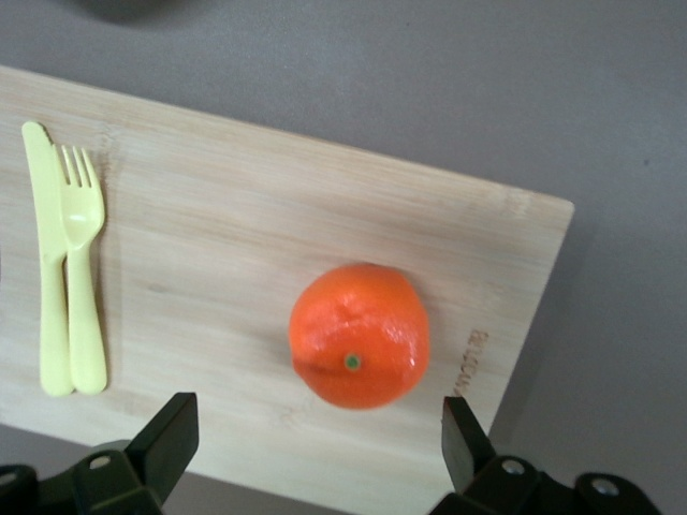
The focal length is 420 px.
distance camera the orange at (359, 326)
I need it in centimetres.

Looks like 19.5 centimetres.

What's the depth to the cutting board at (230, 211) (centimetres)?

The depth is 23.9 centimetres.

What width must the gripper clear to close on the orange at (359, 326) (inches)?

Looks like 2.7 inches.

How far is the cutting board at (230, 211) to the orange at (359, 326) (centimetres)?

I'd say 10.3 centimetres.

